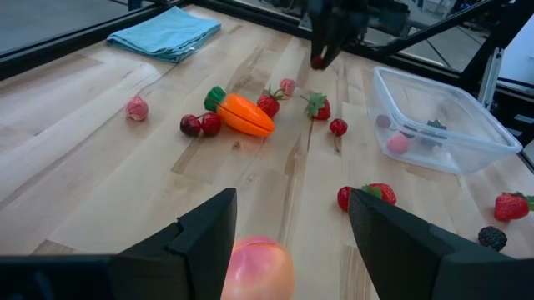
How far must you still advance to be level with the orange carrot at (243,115)? Tell me briefly. It's 9.2 in.
How far is the orange carrot at (243,115) displaced sideways from the gripper fingers? Tell me briefly. 1.7 in to the left.
